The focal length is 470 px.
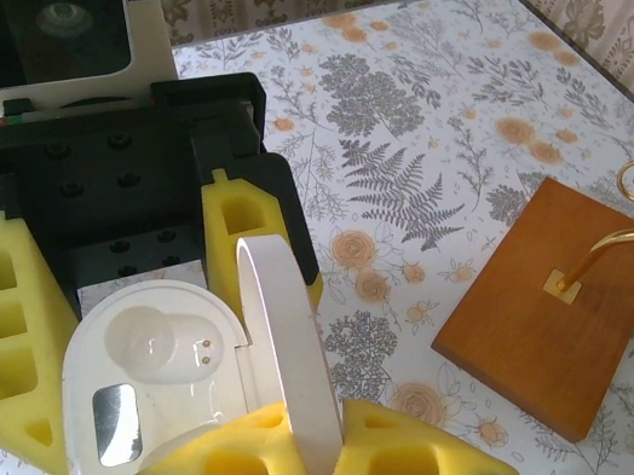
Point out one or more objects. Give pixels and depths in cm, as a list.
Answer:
- lid (288, 342): 7.6 cm
- case (155, 366): 10.2 cm

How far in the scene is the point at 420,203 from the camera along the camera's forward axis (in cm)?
45.7

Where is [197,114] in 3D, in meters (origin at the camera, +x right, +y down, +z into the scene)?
(-0.035, -0.036, 0.138)

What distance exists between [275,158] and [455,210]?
349 mm

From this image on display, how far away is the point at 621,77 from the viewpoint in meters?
0.568

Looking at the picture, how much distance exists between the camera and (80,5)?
8.7 cm

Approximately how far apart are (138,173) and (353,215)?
1.051 ft

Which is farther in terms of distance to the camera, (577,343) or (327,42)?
(327,42)

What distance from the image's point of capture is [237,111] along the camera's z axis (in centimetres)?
14.3

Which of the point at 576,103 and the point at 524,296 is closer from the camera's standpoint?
the point at 524,296

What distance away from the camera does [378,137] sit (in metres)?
0.508

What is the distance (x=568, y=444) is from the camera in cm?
33.4

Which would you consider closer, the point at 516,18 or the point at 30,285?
the point at 30,285

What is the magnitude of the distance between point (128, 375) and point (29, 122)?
0.243 feet

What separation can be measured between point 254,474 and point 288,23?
0.642 m

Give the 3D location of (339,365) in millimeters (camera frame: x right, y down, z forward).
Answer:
(17, 100, 367)

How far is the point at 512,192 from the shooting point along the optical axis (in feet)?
1.528

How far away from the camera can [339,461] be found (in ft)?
0.222
